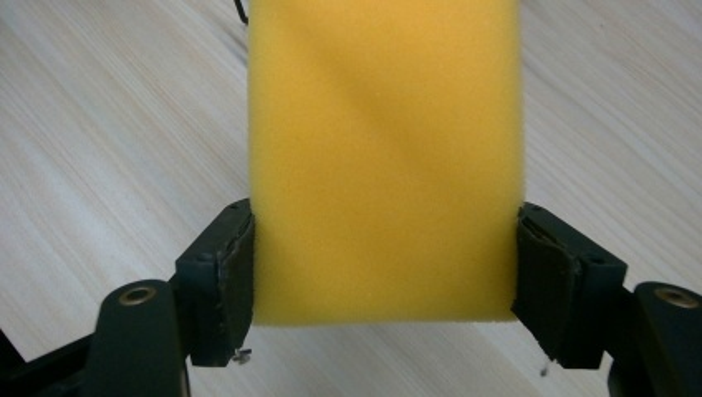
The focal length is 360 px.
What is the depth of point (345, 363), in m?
0.203
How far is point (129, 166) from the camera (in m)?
0.223
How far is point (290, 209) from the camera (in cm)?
8.9
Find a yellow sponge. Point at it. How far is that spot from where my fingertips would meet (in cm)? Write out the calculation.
Where the fingertips would meet: at (378, 219), depth ≈ 11.2 cm
Yellow sponge: at (386, 95), depth ≈ 8.9 cm
Ahead = object depth - fingertip depth = 8.9 - 11.2 = -2.3 cm
Right of the fingertips ≈ 0.0 cm
Down from the fingertips ≈ -3.2 cm
Distance = √(ahead² + right² + down²) = √((-2.3)² + 0.0² + (-3.2)²) = 3.9 cm
